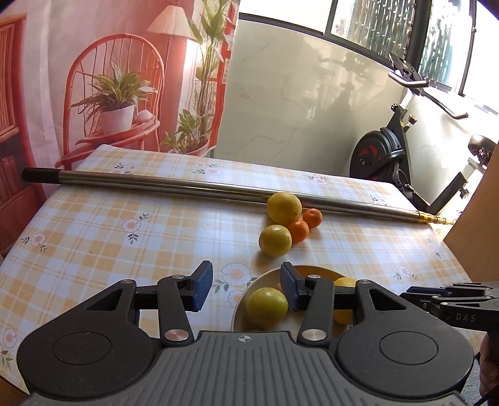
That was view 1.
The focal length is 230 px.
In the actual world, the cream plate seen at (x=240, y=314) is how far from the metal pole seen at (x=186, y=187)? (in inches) about 9.9 inches
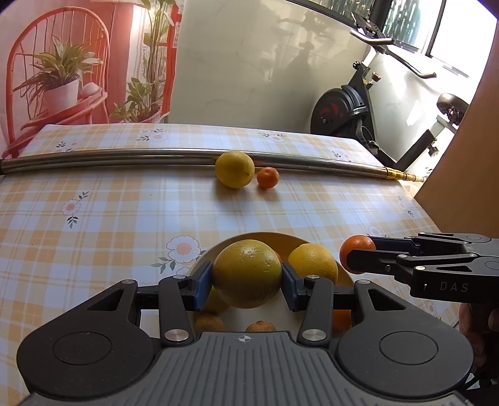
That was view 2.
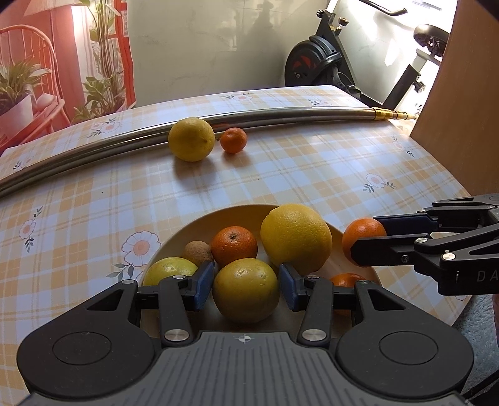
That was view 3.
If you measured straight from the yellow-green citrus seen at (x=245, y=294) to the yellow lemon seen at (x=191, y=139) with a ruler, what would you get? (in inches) about 7.5 inches
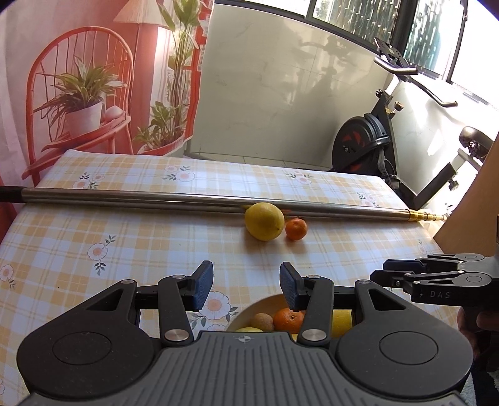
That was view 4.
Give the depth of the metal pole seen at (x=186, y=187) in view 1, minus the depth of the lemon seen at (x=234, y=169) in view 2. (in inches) 3.1 inches
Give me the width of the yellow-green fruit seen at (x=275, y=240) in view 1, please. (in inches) about 1.9 inches
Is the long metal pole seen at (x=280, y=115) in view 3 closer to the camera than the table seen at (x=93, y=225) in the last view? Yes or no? no
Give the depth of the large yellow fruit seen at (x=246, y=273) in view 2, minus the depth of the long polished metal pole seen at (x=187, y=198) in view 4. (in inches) -9.3 inches
